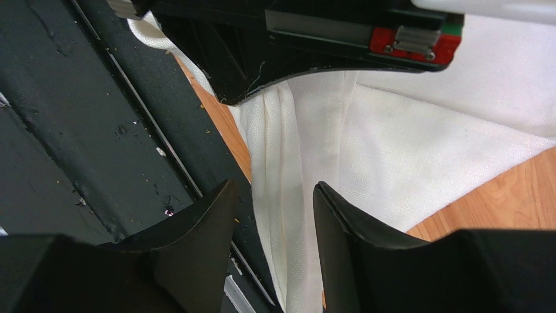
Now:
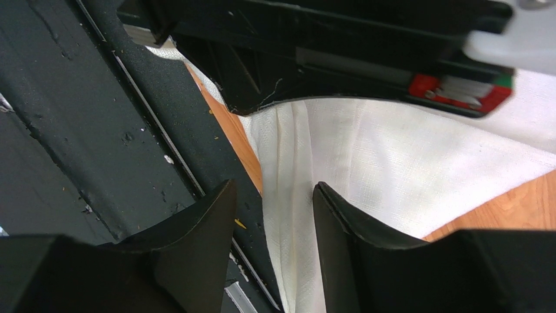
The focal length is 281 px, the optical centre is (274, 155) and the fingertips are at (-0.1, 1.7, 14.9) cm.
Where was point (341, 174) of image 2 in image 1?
[330, 161]
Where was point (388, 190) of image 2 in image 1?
[378, 177]
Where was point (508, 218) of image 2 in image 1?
[500, 207]
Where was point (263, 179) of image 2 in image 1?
[252, 166]
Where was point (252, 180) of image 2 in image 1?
[243, 172]
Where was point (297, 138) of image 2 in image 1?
[284, 125]
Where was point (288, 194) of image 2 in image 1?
[277, 184]
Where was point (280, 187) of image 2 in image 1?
[269, 177]
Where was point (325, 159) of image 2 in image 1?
[314, 147]
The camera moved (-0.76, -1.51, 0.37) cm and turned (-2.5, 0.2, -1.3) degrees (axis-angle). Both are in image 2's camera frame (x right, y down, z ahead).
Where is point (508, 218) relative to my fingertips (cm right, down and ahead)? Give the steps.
In image 1: (500, 207)
Lens distortion: small
With the camera's turn undone = (500, 207) rotated by (2.5, -0.2, 1.3) degrees = (496, 199)
Disparity in y = 199 − 218 = -19 px
Pixels from centre = 199 − 155 = 44 px
Depth = (focal length × move down − pixels from centre × move ahead) / disparity = (281 × (-1.51) − 44 × 0.37) / (-19) = (-424.31 − 16.28) / (-19) = -440.59 / (-19) = 23.2 cm
Right of the camera ≈ 19.6 cm
Down from the camera ≈ 5.3 cm
Offset = (right, down, depth) − fingertips = (19.6, 5.3, 23.2) − (-0.1, 1.7, 14.9) = (19.7, 3.6, 8.3) cm
Would the fingertips close on that exact spot? no
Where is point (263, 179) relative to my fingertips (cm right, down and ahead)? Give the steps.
In image 1: (252, 166)
Lens distortion: small
With the camera's turn undone = (252, 166) rotated by (2.5, -0.2, 1.3) degrees = (251, 153)
Disparity in y = 153 − 179 = -26 px
Pixels from centre = 153 − 155 = -2 px
Depth = (focal length × move down − pixels from centre × move ahead) / disparity = (281 × (-1.51) − (-2) × 0.37) / (-26) = (-424.31 − (-0.74)) / (-26) = -423.57 / (-26) = 16.3 cm
Right of the camera = (x − centre x) × depth / focal length = (263 − 274) × 16.3 / 281 = -0.6 cm
Down from the camera = (y − centre y) × depth / focal length = (179 − 155) × 16.3 / 281 = 1.4 cm
Offset = (right, down, depth) − fingertips = (-0.6, 1.4, 16.3) − (-0.1, 1.7, 14.9) = (-0.5, -0.3, 1.4) cm
Would the fingertips close on that exact spot? maybe
